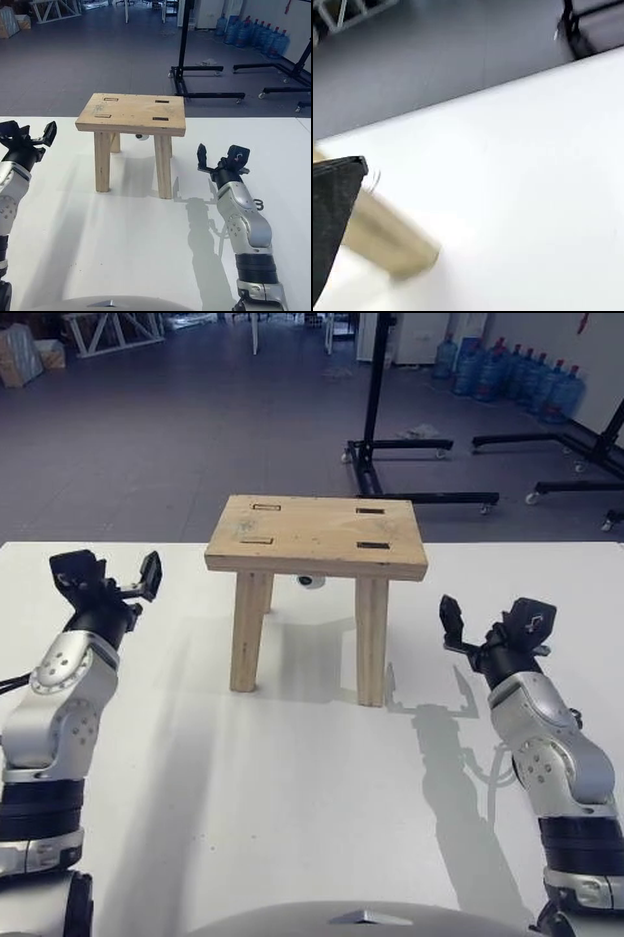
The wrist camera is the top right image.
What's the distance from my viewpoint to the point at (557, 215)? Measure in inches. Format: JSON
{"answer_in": 9.4}
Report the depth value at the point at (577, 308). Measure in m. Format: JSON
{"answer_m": 0.179}
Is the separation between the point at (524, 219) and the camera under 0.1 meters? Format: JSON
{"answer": false}
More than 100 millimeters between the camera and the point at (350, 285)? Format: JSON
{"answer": true}
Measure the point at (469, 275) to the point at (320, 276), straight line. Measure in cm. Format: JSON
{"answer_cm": 15.8}
